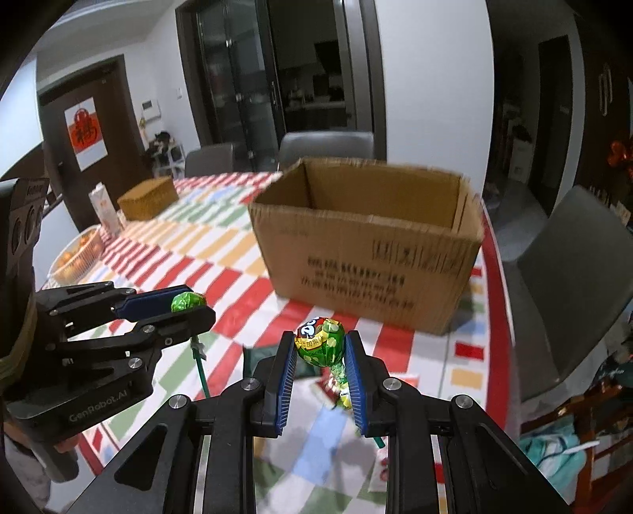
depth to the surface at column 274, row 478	16.6 cm
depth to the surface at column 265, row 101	137.5 cm
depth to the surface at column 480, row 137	91.6 cm
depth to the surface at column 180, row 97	141.2 cm
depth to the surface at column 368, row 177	30.6 cm
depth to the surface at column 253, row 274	38.1 cm
